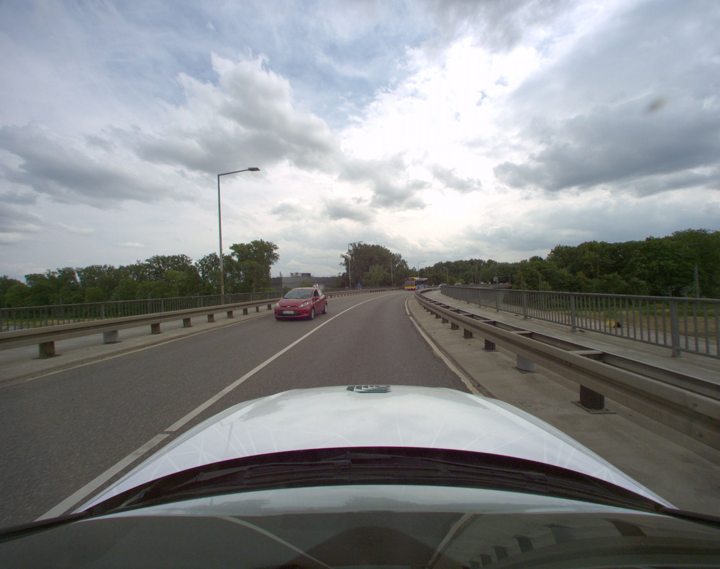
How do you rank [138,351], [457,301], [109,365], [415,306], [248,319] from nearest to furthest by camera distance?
[109,365], [138,351], [248,319], [415,306], [457,301]

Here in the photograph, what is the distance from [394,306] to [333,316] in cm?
674

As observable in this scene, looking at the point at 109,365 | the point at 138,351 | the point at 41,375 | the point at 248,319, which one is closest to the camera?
the point at 41,375

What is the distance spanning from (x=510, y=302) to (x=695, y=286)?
110489mm

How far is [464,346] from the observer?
235 inches

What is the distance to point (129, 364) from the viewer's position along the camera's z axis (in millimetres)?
5227

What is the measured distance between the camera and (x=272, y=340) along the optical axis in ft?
23.7

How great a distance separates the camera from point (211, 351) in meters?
6.16

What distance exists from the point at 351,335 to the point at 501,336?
4467 mm

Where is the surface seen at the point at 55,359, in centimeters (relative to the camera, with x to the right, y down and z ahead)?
(-611, 149, 531)

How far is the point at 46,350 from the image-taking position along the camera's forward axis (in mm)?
6150

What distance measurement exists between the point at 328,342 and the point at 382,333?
1.88m

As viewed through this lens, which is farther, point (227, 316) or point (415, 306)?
point (415, 306)

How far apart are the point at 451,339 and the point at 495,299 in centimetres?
639

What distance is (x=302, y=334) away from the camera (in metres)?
8.06

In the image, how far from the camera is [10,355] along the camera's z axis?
5693mm

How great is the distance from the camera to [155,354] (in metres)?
5.91

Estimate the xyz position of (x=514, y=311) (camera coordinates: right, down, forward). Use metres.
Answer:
(5.62, 1.05, 10.14)

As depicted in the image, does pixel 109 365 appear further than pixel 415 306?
No

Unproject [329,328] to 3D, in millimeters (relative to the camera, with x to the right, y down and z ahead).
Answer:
(-1225, 1539, 9217)

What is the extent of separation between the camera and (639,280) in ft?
260

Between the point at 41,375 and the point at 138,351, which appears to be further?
the point at 138,351

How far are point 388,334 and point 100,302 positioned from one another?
9.84 meters
